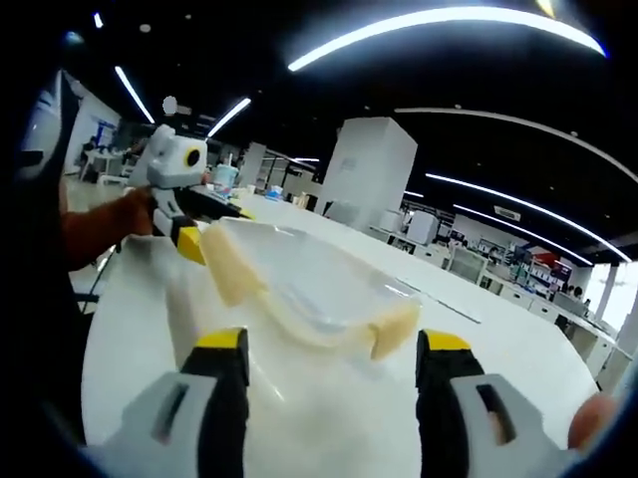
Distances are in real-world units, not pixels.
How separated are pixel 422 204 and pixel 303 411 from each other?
20.181 ft

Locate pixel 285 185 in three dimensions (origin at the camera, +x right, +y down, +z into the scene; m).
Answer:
(-1.170, -1.492, 5.318)

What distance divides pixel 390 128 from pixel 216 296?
3.589 m

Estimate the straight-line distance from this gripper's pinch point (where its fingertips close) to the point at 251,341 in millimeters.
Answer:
91

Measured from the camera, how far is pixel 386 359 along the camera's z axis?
187mm

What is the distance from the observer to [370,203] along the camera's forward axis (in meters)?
3.209

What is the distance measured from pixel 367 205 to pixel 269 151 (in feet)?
13.110

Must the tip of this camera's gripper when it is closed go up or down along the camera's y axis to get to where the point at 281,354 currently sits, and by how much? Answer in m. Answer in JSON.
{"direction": "down", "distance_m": 0.039}

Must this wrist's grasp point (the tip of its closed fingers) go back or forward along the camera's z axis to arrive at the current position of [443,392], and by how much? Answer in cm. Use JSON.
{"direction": "back", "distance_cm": 7.4}

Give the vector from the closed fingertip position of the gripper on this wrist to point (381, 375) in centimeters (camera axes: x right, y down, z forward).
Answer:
(3.6, 6.8, 3.3)

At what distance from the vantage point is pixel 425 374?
2.77 inches

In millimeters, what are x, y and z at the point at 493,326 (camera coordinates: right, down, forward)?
(380, 195, 347)

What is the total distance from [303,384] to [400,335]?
0.082m

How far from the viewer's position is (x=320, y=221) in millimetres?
1271

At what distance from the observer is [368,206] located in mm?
3186

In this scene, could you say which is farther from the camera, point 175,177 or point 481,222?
point 481,222

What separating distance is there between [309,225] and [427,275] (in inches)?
21.31

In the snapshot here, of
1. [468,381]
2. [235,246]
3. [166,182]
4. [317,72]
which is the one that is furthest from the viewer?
[317,72]

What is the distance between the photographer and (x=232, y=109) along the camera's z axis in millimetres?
4082

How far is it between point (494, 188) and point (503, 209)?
1.244m

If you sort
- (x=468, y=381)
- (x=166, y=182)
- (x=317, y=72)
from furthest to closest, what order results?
(x=317, y=72), (x=166, y=182), (x=468, y=381)

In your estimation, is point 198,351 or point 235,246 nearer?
point 198,351

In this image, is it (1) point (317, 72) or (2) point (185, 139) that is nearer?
(2) point (185, 139)

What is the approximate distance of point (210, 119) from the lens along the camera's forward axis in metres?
4.973

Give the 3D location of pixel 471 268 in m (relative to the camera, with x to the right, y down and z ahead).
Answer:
(1.533, 0.285, 1.905)

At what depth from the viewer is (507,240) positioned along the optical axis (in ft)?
14.484

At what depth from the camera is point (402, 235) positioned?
2687 millimetres
